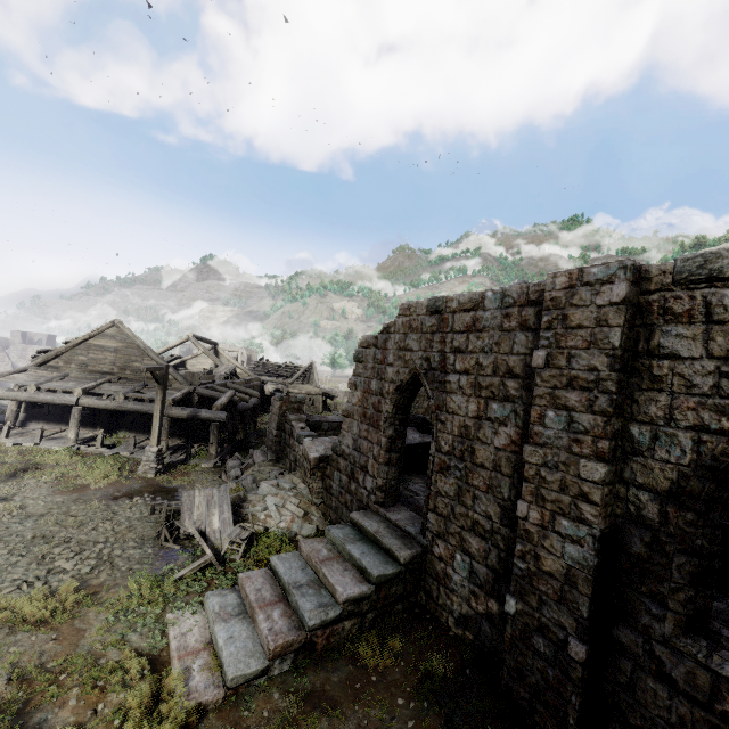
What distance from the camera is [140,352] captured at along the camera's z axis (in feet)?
66.3

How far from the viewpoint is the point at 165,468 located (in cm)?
1672

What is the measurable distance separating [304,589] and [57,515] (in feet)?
29.5

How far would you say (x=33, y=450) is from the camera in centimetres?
1680

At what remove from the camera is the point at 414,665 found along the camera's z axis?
695 cm

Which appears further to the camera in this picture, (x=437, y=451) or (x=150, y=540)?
(x=150, y=540)

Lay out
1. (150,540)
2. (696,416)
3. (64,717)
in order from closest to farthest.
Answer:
(696,416) < (64,717) < (150,540)

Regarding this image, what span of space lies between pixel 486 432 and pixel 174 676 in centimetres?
713

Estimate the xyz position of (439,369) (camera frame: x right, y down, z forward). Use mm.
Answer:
(1828, 126, 8930)

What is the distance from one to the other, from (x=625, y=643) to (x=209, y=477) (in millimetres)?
15331

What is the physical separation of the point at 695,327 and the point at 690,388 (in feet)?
2.71

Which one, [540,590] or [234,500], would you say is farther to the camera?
[234,500]

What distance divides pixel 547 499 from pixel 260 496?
34.5ft

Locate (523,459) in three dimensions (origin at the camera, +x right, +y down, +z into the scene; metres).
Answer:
(2.79, 1.67, 6.39)

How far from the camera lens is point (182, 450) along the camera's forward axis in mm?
18906

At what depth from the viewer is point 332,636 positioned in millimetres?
7398

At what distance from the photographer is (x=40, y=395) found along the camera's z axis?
57.7 ft

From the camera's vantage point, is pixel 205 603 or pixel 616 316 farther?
pixel 205 603

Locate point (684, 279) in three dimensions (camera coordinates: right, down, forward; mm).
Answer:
(4400, -1169, 5020)

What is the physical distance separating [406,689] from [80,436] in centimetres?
1970

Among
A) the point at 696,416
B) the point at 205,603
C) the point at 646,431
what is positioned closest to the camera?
the point at 696,416

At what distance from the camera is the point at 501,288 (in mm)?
7613

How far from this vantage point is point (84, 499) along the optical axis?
12.7m
